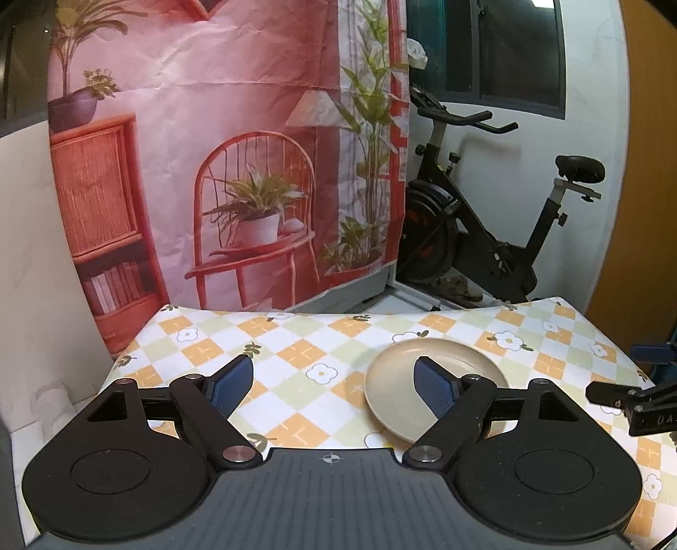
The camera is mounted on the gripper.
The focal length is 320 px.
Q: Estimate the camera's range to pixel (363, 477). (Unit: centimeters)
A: 5.4cm
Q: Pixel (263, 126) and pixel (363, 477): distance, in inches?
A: 35.4in
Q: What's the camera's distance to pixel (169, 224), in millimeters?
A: 701mm
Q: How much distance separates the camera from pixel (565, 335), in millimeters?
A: 487mm
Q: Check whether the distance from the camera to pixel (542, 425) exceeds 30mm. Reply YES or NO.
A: YES
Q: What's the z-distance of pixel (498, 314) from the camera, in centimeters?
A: 56.6cm
